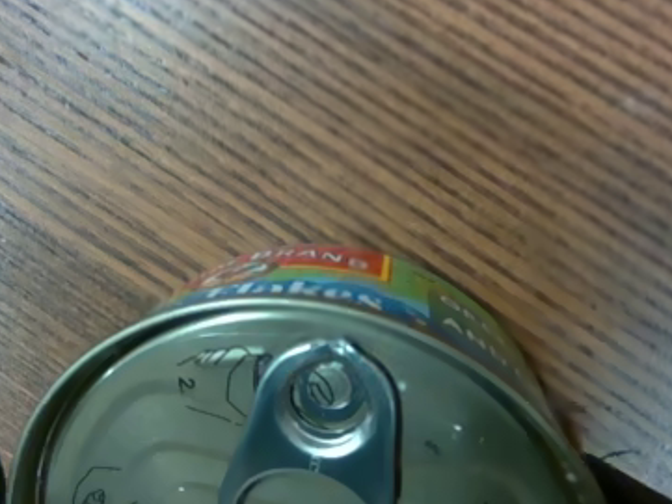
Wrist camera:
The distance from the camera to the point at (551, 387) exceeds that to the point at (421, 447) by 2.5 centimetres.
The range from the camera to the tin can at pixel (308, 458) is 7.1 centimetres.
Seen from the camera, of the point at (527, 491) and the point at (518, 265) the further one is the point at (518, 265).
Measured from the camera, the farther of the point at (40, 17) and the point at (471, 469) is the point at (40, 17).
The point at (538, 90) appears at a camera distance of 8.8 centimetres.
